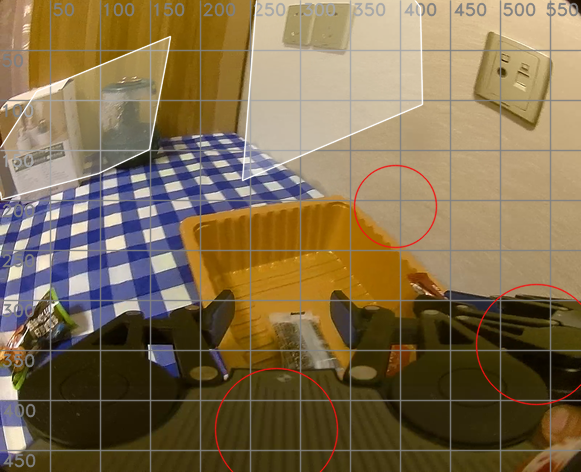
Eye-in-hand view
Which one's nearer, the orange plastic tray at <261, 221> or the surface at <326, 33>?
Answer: orange plastic tray at <261, 221>
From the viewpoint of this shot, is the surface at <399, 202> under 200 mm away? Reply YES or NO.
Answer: NO.
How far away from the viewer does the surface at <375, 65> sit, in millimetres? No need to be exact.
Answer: 319
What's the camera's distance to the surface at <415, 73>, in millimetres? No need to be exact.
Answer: 276
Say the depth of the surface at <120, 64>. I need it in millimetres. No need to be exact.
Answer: 399
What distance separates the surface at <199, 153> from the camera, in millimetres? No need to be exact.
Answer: 538
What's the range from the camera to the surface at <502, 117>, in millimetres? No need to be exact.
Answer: 205
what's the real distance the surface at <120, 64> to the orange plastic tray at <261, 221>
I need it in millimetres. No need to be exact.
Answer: 460
